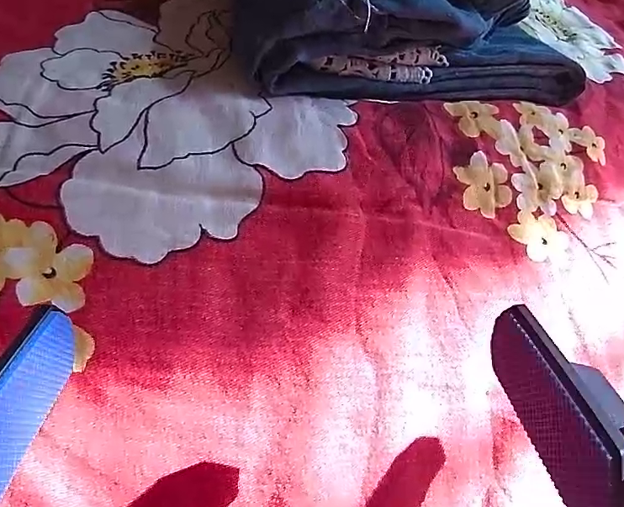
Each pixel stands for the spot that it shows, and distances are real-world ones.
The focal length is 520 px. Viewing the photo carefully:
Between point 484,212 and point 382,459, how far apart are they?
0.344 ft

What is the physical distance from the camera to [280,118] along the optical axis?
0.611 ft

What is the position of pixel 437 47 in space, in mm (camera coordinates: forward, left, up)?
(217, -58, 92)

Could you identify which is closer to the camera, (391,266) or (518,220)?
(391,266)

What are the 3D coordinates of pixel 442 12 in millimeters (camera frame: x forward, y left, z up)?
(184, -53, 93)

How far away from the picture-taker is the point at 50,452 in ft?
0.401

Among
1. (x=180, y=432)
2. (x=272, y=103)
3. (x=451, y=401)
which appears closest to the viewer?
(x=180, y=432)

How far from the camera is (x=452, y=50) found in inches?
8.71

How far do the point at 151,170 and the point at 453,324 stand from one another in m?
0.113

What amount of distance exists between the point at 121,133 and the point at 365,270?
0.314 ft

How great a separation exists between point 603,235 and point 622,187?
0.043 metres

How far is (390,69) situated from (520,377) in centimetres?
15.3

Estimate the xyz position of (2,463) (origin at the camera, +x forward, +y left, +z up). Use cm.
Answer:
(7.6, 5.4, -4.1)

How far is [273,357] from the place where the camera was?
0.150 m

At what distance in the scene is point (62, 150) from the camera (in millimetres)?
159

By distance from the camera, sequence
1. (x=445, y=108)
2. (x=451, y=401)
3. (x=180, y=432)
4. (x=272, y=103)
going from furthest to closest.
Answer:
(x=445, y=108) > (x=272, y=103) > (x=451, y=401) > (x=180, y=432)

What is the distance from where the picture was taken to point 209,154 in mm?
173

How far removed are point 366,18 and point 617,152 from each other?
0.546 ft

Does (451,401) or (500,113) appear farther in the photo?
(500,113)

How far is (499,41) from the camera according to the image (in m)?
0.235

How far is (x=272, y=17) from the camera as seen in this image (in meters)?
0.176

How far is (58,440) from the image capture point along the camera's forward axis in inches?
4.89

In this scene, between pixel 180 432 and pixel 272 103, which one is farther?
pixel 272 103
